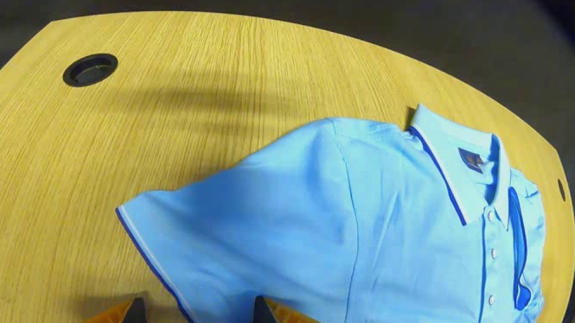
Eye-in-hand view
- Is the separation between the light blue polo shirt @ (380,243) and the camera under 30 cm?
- Yes.
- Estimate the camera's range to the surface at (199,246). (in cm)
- 13.7 cm.
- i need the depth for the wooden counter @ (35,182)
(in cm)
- 12.5 cm.
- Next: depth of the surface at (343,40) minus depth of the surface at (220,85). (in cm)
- 10.1 cm.
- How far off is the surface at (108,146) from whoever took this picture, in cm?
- 15.7 cm.
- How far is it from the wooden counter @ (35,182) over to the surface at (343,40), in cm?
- 36.1 cm.
